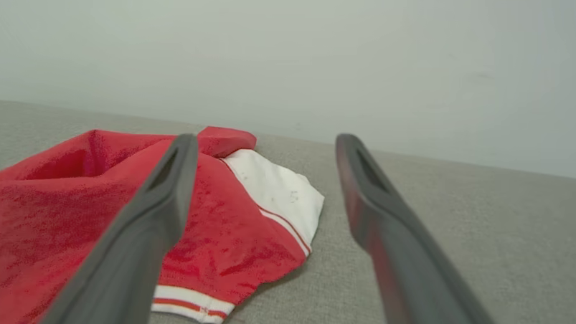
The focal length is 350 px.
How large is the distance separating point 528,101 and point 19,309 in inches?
25.76

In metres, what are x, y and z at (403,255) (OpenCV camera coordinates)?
(0.023, 0.019, 0.073)

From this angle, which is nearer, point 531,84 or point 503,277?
point 503,277

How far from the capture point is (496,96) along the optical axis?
0.551m

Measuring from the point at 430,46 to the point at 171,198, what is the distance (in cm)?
54.6

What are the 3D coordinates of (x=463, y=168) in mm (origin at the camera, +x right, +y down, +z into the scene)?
(214, 7, 441)

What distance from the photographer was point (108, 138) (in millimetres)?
286

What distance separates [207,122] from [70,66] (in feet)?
1.032

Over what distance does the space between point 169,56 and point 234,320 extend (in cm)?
52.0

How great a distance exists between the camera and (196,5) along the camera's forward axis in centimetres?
56.5

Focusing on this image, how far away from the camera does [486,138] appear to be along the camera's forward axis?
58.6 cm

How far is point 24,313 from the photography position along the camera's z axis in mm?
192

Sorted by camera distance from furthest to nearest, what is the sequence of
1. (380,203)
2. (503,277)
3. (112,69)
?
1. (112,69)
2. (503,277)
3. (380,203)

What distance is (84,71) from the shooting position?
2.190 feet

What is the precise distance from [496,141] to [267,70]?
0.397 meters

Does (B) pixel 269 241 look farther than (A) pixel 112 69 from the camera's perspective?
No

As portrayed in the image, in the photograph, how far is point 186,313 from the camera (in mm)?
229

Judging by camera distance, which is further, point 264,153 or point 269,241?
point 264,153

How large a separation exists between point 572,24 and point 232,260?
56.3cm

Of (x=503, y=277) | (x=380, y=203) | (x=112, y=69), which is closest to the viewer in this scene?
(x=380, y=203)

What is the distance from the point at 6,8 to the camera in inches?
25.00

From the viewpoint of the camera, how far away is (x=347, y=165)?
0.312ft

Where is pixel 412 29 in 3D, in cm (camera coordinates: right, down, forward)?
(19.0, -20.3, 52.5)
